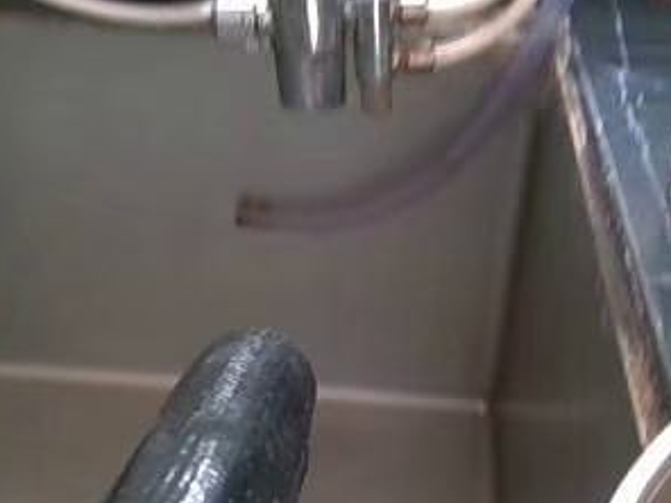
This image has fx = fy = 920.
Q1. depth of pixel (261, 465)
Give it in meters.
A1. About 0.073 meters.

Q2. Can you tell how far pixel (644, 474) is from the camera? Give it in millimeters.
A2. About 144 millimeters.

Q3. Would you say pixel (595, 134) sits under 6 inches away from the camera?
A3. No.

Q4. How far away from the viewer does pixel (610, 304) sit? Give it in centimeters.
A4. About 23.8 centimeters.

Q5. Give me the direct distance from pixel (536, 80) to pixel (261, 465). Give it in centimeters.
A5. About 36.0 centimeters.

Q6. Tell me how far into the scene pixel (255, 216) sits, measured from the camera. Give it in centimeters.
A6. About 47.6 centimeters.

